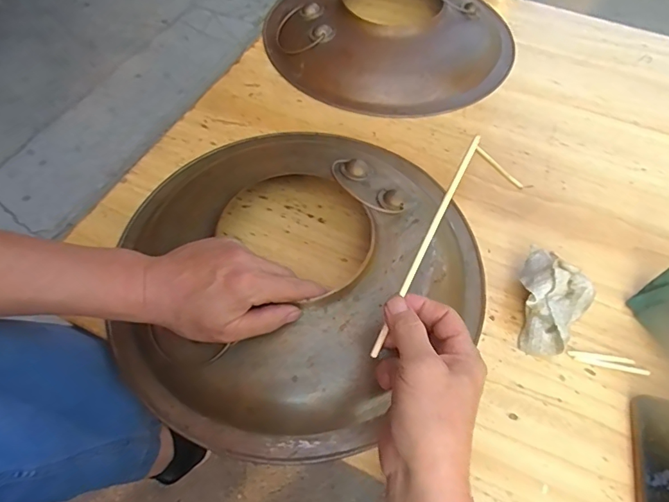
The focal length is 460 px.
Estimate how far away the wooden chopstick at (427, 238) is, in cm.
34.2
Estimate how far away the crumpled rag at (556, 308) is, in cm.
42.2
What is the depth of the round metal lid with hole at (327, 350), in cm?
44.5
